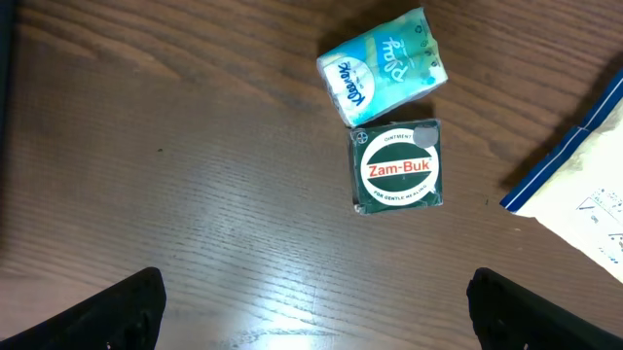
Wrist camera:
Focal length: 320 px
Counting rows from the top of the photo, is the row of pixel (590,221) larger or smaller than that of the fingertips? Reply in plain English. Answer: The row number is smaller for pixel (590,221).
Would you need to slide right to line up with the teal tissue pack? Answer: Yes
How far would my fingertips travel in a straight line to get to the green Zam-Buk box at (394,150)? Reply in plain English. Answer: About 0.148 meters from the green Zam-Buk box.
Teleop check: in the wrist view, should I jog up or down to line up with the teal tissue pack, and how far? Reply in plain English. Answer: Shift 0.044 meters up to line up.
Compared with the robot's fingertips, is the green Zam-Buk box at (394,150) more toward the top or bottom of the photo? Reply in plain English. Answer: The green Zam-Buk box at (394,150) is nearer the top of the photo than the robot's fingertips.
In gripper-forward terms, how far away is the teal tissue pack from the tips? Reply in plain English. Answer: 0.141 meters forward.
